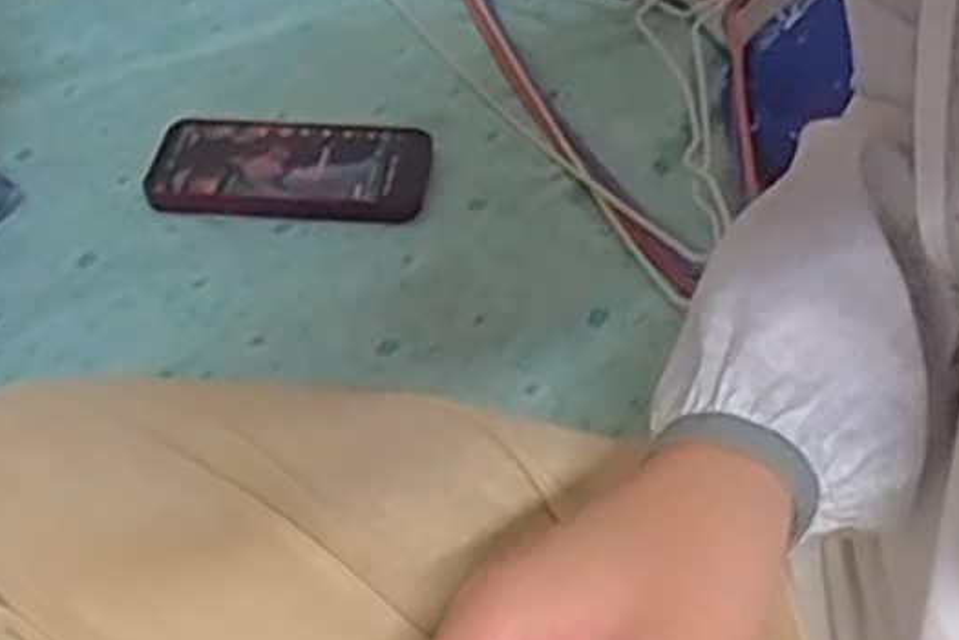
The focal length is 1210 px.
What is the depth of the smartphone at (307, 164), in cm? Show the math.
Edge pixels: (149, 165), (431, 178)
True span across the line of sight: about 16.9 cm
Span in pixels = sqrt((431 - 149)^2 + (178 - 165)^2) = 282 px
Distance from the camera = focal length * true span / span in pixels = 1210 * 16.9 / 282 = 72.5 cm
